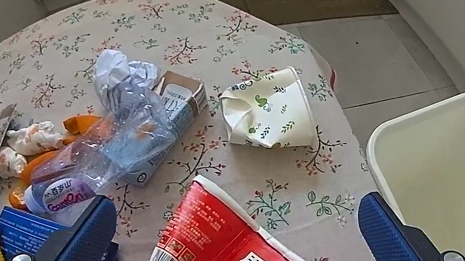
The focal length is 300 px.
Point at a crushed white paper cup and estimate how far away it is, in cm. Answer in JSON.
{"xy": [266, 112], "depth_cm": 28.8}
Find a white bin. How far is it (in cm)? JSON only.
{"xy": [447, 165], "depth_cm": 39.7}
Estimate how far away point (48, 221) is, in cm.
21.6
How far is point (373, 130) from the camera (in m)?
0.604
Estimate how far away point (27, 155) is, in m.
0.297
